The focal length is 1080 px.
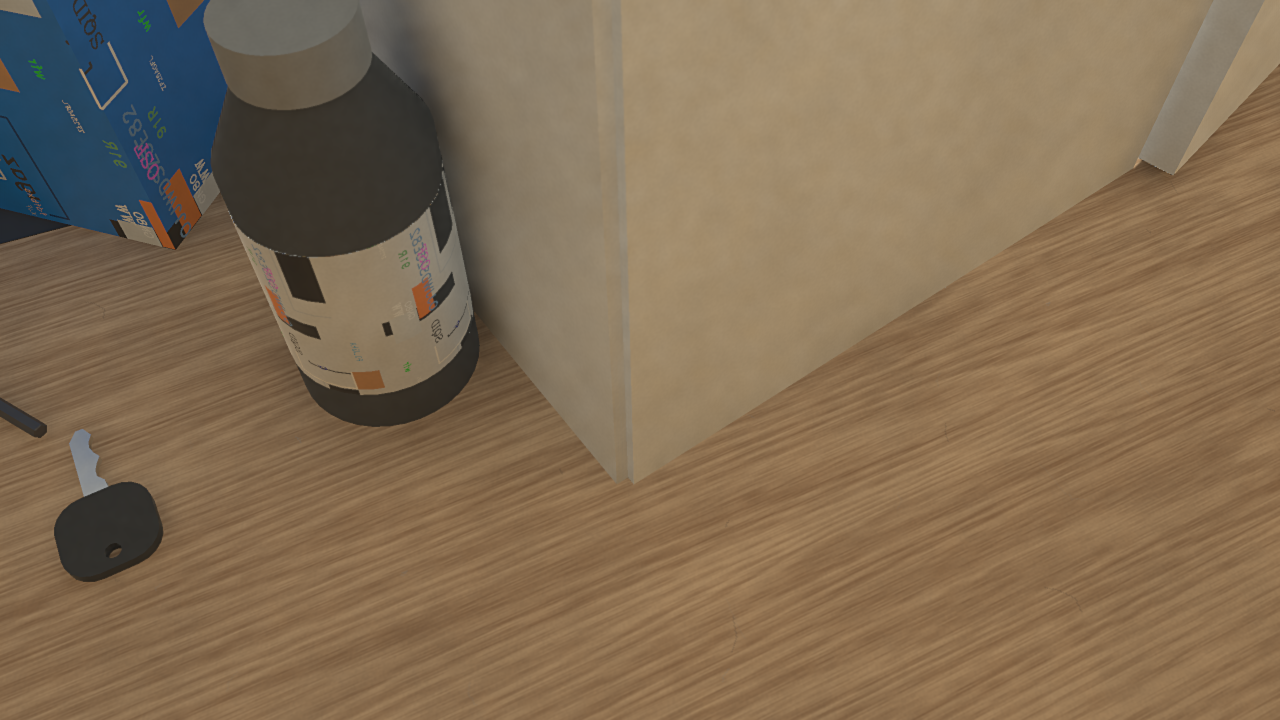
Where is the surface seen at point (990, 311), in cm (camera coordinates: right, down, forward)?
(10.1, -1.4, 30.9)

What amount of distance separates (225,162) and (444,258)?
5.4 centimetres

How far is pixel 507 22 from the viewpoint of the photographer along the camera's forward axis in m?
0.192

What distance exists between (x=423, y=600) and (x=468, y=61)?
125mm

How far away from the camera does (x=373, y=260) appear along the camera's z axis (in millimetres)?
239

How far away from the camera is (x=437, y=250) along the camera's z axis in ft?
0.832

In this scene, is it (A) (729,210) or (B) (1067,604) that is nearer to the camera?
(A) (729,210)

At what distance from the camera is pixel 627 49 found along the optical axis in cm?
17.0

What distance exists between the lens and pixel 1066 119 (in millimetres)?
289

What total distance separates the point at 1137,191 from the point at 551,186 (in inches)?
8.45

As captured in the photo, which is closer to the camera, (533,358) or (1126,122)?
(533,358)

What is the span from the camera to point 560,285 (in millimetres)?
237

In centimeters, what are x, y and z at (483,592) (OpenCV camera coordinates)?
(-3.8, 5.6, 25.9)

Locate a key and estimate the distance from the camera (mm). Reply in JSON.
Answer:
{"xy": [104, 521], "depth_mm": 268}

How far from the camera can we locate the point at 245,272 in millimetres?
321

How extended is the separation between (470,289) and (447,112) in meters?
0.069

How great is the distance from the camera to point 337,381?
0.272 m

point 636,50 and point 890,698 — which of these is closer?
point 636,50
